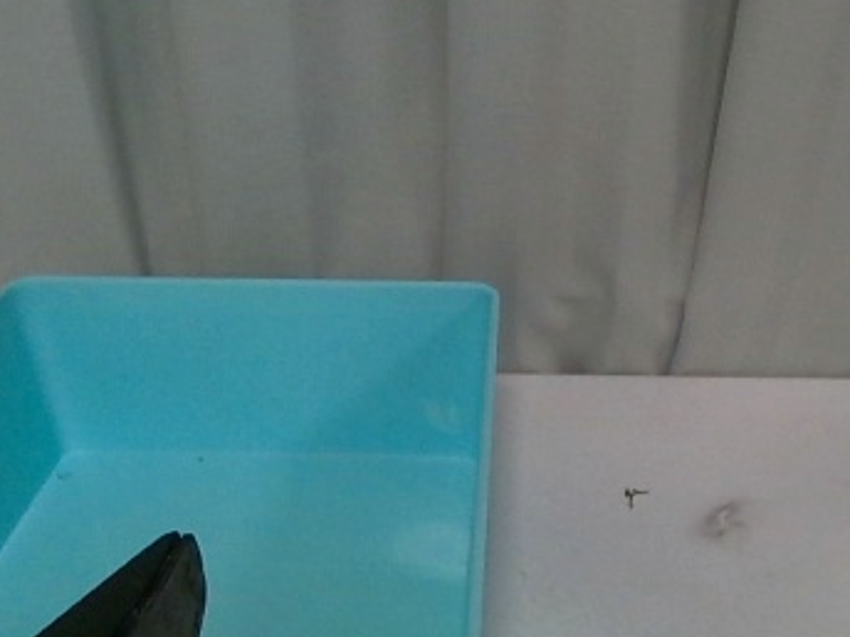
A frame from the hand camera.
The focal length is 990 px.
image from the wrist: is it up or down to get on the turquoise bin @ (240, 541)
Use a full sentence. Seen from the hand camera, aiming at the turquoise bin @ (240, 541) calls for a shift down.
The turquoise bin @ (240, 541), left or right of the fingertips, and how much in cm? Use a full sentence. Compared with the fingertips, the turquoise bin @ (240, 541) sits off to the side by 12.9 cm left.
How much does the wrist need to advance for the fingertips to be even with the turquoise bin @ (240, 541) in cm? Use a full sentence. The forward distance from the fingertips along the gripper's pointing direction to the turquoise bin @ (240, 541) is 27.6 cm.
